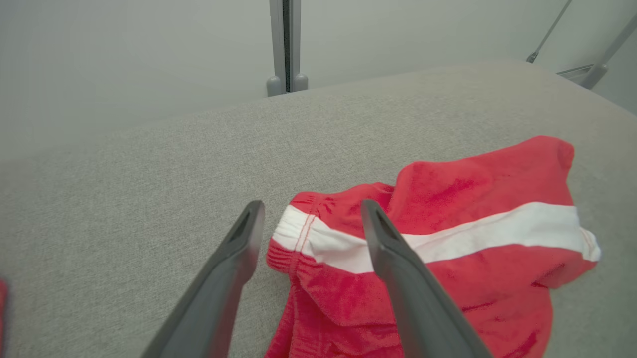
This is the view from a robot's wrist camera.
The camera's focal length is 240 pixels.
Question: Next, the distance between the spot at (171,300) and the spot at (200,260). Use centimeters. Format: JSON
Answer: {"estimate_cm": 3.2}

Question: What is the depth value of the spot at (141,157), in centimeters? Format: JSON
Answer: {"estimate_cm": 26.3}

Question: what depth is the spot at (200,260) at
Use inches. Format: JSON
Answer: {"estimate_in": 7.3}

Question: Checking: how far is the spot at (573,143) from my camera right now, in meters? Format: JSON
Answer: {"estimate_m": 0.303}

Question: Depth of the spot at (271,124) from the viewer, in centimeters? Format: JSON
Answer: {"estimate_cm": 30.7}

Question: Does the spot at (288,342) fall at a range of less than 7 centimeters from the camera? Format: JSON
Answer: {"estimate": false}

